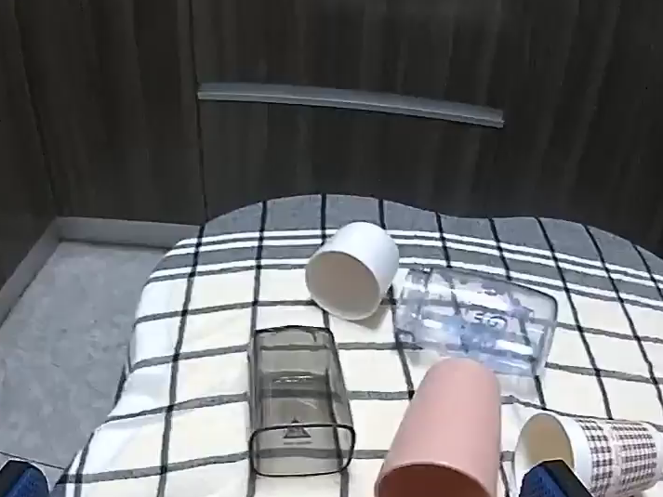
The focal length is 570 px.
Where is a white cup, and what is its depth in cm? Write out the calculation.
Position in the image: (350, 274)
Opposite edges: (321, 306), (390, 237)
Apparent size = √((390 - 321)² + (306 - 237)²) = 98 px
Physical size ≈ 8.2 cm
Depth = focal length · physical size / apparent size = 570 · 8.2 / 98 = 47.7 cm
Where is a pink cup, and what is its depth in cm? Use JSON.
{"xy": [448, 463], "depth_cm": 29.4}
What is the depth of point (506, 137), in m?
0.997
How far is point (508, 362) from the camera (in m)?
0.415
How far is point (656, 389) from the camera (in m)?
0.415
